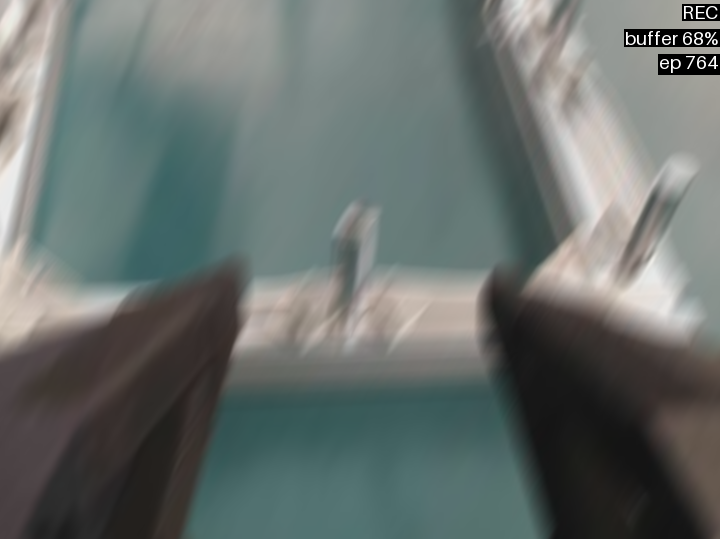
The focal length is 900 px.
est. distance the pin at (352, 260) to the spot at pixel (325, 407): 3 inches
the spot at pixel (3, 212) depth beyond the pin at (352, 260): 2 inches
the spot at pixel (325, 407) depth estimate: 14 inches
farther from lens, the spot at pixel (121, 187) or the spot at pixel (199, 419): The spot at pixel (121, 187)
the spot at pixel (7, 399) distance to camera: 4 inches
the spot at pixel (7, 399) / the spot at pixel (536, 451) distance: 3 inches
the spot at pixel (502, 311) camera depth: 6 inches
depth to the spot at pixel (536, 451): 6 inches
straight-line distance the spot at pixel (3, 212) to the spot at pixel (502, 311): 11 inches
